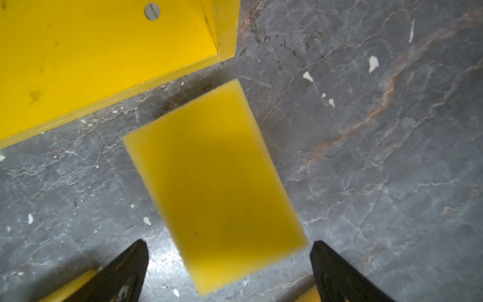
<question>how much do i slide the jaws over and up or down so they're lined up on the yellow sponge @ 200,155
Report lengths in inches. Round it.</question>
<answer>1 to the left; 2 up</answer>
